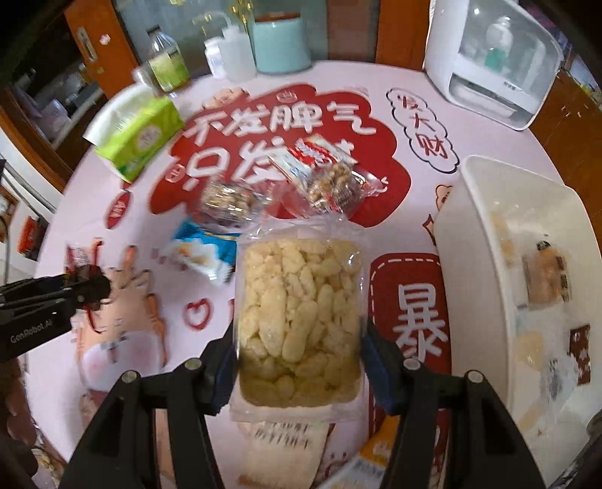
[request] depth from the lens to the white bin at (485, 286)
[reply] 11.3 centimeters
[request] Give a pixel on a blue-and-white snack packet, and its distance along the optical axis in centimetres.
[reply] (203, 255), 18.8 centimeters
